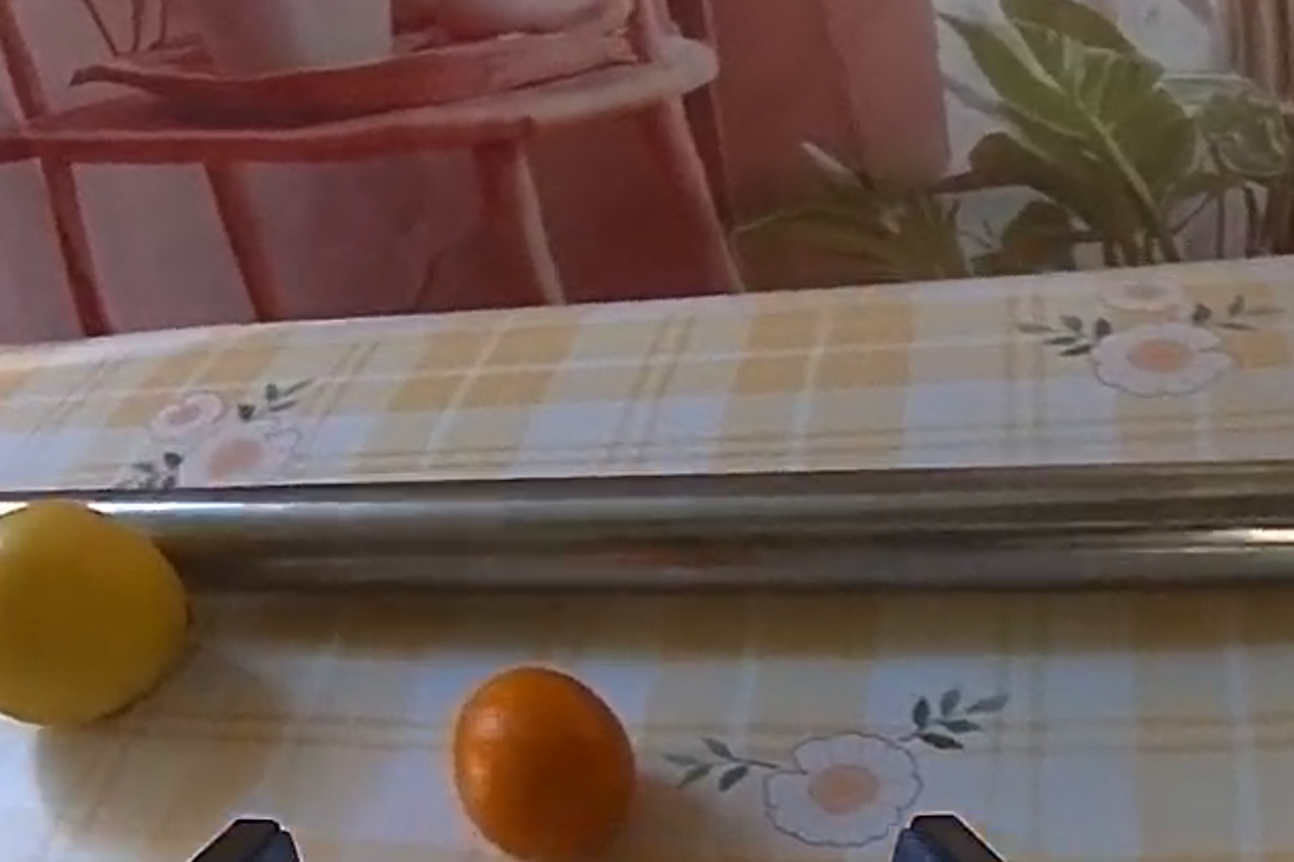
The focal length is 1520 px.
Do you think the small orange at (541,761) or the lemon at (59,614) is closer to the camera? small orange
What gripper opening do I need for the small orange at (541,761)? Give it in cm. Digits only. 4.1
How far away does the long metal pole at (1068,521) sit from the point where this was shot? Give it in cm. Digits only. 31.1
